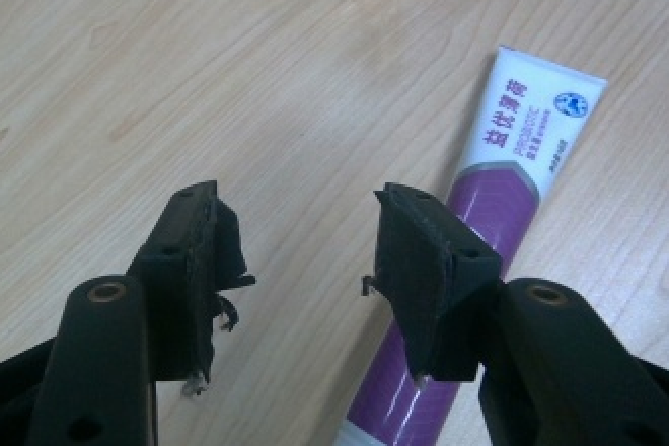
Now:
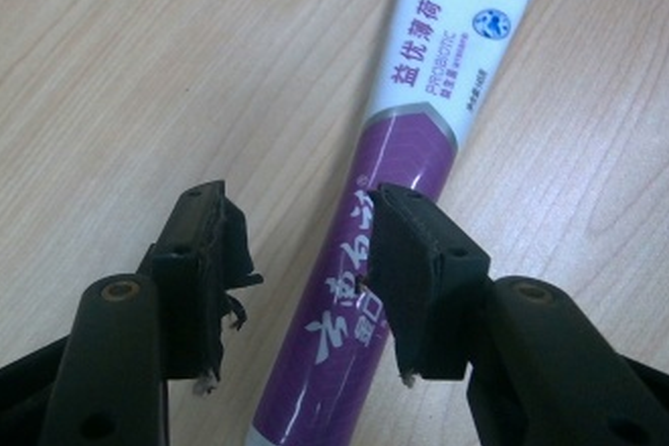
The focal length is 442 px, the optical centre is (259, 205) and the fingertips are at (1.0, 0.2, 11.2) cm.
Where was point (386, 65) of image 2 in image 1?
[478, 129]
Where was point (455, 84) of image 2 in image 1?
[539, 149]
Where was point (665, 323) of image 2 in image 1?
out of view
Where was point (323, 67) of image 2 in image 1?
[419, 128]
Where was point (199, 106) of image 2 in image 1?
[311, 149]
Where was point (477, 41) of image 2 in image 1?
[558, 117]
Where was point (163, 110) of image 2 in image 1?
[280, 149]
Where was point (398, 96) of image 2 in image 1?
[489, 154]
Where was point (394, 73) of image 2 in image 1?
[485, 136]
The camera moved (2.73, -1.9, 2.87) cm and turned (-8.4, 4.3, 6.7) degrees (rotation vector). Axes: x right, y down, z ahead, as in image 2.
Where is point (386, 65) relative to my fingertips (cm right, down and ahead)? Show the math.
In image 1: (478, 129)
Lens distortion: small
Without the rotation = (478, 129) rotated by (8.4, -4.3, -6.7) degrees = (432, 40)
Shift in x = 432 - 386 = 46 px
Pixels from centre = 432 - 259 = 173 px
Depth = (focal length · move right - pixels from centre · move ahead) / shift = (442 · 2.73 - 173 · 2.87) / 46 = (1206.66 - 496.51) / 46 = 710.15 / 46 = 15.4 cm
Right of the camera = (x - centre x) · depth / focal length = (386 - 259) · 15.4 / 442 = 4.4 cm
Down from the camera = (y - centre y) · depth / focal length = (65 - 205) · 15.4 / 442 = -4.9 cm
From the fingertips = (right, down, depth) - fingertips = (4.4, -4.9, 15.4) - (1.0, 0.2, 11.2) = (3.4, -5.1, 4.2) cm
Between the fingers? no
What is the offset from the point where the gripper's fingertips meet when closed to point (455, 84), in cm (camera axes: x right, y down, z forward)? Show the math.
In image 1: (539, 149)
Lens distortion: small
Without the rotation = (539, 149) rotated by (8.4, -4.3, -6.7) degrees = (491, 55)
Shift in x = 491 - 455 = 36 px
Pixels from centre = 491 - 259 = 232 px
Depth = (focal length · move right - pixels from centre · move ahead) / shift = (442 · 2.73 - 232 · 2.87) / 36 = (1206.66 - 665.84) / 36 = 540.82 / 36 = 15.0 cm
Right of the camera = (x - centre x) · depth / focal length = (455 - 259) · 15.0 / 442 = 6.7 cm
Down from the camera = (y - centre y) · depth / focal length = (84 - 205) · 15.0 / 442 = -4.1 cm
From the fingertips = (right, down, depth) - fingertips = (6.7, -4.1, 15.0) - (1.0, 0.2, 11.2) = (5.7, -4.3, 3.8) cm
Between the fingers? no
